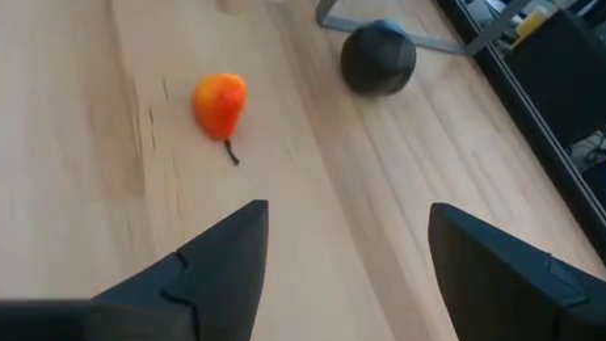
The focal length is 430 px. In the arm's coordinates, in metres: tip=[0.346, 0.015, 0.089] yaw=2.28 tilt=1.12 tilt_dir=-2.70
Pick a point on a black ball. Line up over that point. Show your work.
Black ball: pixel (377, 59)
Where the gripper would land: (222, 326)
Offset right in the picture ≈ 0.079 m
Offset up in the picture ≈ 0.188 m
Picture right, in the arm's axes = (cos(yaw), sin(yaw)) = (cos(2.28), sin(2.28)) = (-0.651, 0.759)
Picture up, in the arm's axes = (-sin(yaw), cos(yaw)) = (-0.759, -0.651)
Move = offset right × picture right + offset up × picture up = 0.079 × (-0.651, 0.759) + 0.188 × (-0.759, -0.651) = (-0.194, -0.062) m
New position = tip + move = (0.346, 0.015) + (-0.194, -0.062) = (0.152, -0.047) m
Length of the move = √((-0.194)² + (-0.062)²) = 0.204 m
Lined up before moving (within 0.02 m)? 0.204 ≥ 0.02, so no
